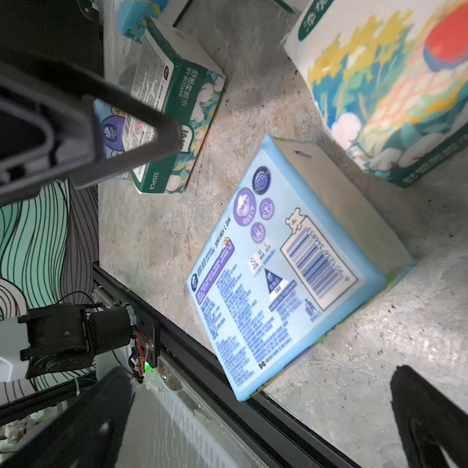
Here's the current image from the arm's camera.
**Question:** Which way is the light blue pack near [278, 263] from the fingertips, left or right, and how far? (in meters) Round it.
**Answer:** About 0.01 meters to the right.

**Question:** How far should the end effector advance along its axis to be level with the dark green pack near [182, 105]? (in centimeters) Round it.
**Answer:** Roughly 20 centimeters.

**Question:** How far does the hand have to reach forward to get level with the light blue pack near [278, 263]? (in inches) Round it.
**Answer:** I'd say 2 inches.

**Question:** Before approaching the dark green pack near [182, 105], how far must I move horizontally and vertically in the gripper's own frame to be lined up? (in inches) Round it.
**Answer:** It's 3 inches to the left and 3 inches up in the gripper's frame.

